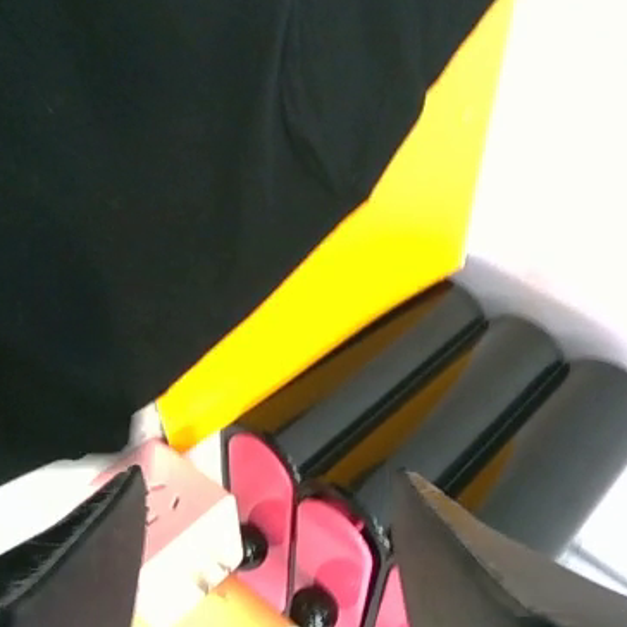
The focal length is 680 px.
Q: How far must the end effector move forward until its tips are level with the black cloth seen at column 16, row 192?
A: I'd say 10.7 centimetres.
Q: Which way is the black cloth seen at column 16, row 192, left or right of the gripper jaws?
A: Left.
